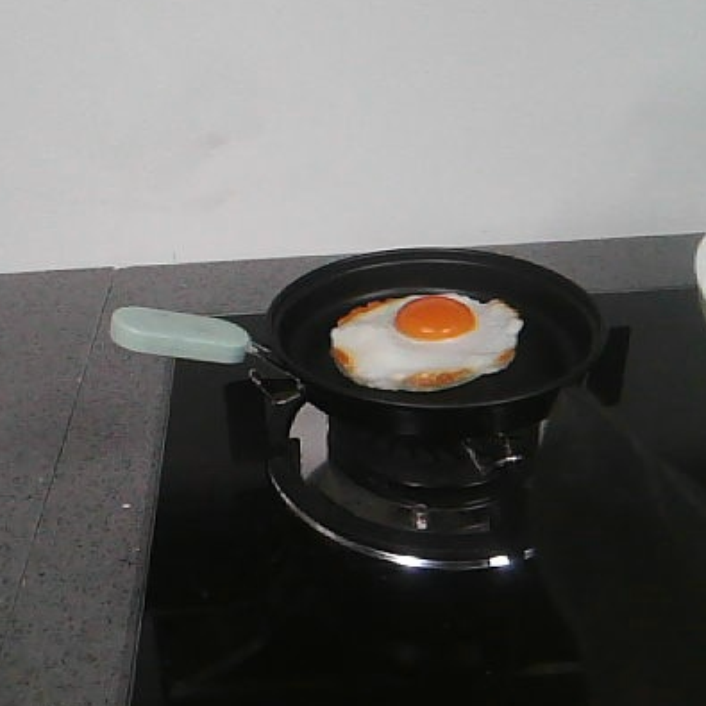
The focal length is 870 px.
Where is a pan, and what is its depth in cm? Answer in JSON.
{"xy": [565, 333], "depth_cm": 45.2}
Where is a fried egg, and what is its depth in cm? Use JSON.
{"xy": [438, 342], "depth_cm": 44.5}
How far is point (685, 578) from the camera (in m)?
0.08
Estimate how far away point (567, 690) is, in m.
0.35
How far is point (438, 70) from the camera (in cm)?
66.3
